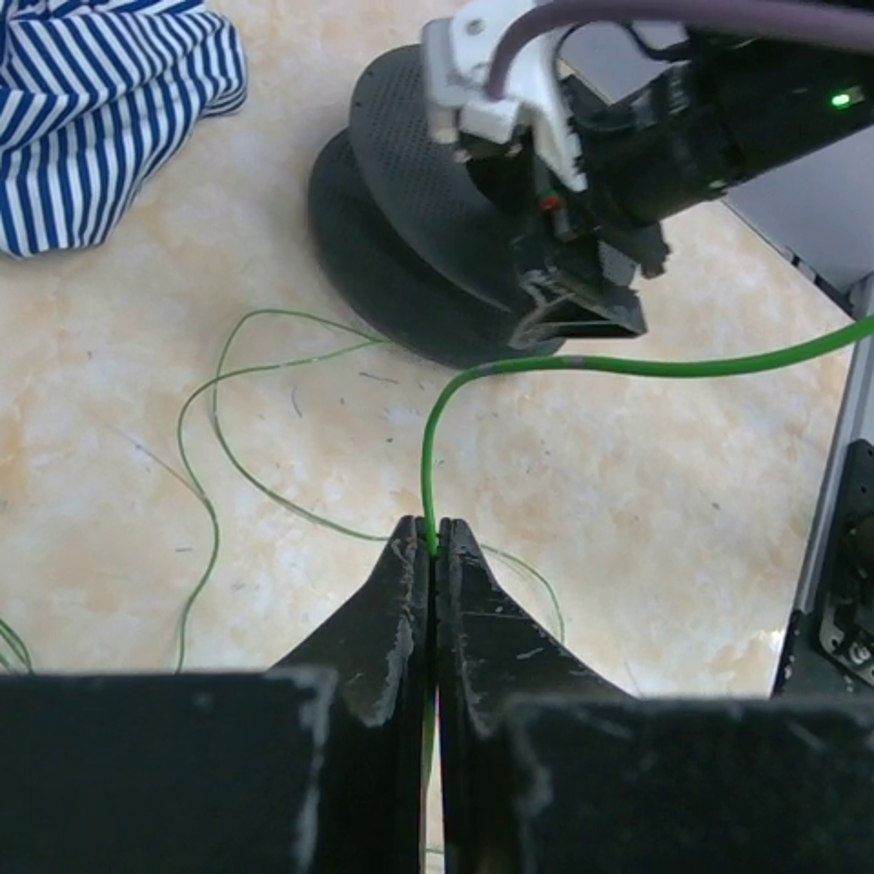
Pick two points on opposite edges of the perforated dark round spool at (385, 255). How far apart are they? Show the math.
True size: about 15.1 cm
Opposite edges: (310, 181), (490, 359)
Size in pixels = sqrt((490 - 310)^2 + (359 - 181)^2) = 253 px
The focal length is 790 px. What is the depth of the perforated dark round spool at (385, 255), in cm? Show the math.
Depth = focal length * true size / size in pixels = 790 * 15.1 / 253 = 47.2 cm
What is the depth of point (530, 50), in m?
0.290
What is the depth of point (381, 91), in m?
0.455
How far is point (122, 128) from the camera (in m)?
0.413
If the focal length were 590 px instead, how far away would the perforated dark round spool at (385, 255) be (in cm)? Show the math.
Depth = focal length * true size / size in pixels = 590 * 15.1 / 253 = 35.2 cm
